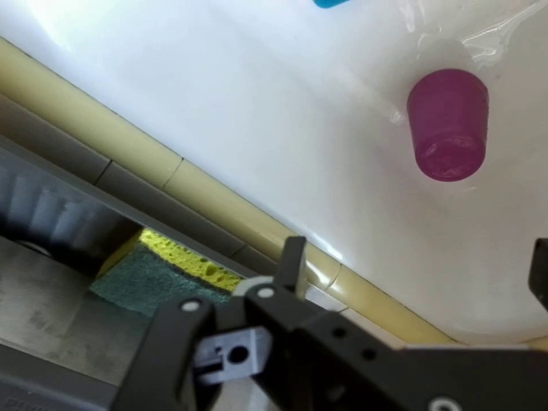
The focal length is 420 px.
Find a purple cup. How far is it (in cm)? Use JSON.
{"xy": [449, 125], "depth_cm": 33.8}
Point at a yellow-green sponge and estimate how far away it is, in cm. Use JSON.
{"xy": [163, 274], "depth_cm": 23.8}
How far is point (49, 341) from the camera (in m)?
0.24
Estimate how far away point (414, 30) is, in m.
0.36
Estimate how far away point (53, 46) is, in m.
0.25
